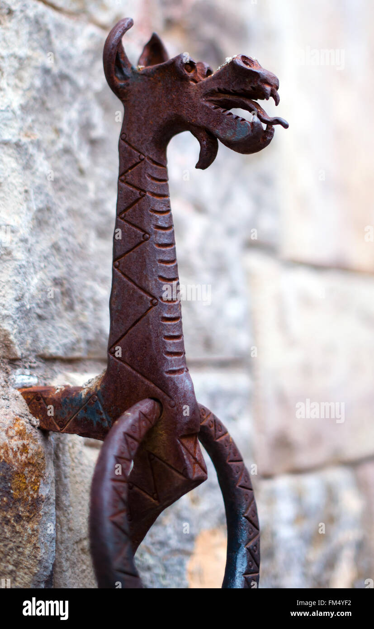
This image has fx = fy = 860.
Q1. How far is the wrought iron door handle near (x=158, y=317) from where the picture was taken (m)?
A1. 0.39 metres

Q2. What's farther from the viewpoint: the metal ring handle near (x=115, y=497) or the spot at pixel (x=8, y=276)?
A2. the spot at pixel (x=8, y=276)

Q3. How far is the wrought iron door handle near (x=158, y=317) away from the metal ring handle near (x=115, y=497) (m)?
A3. 0.09 metres

Q4. Let me know the depth of the spot at pixel (x=13, y=238). Use m.
A4. 0.43 metres

Q5. How far into the scene is the spot at pixel (x=103, y=194), counting from the camera (m)?
A5. 0.52 metres

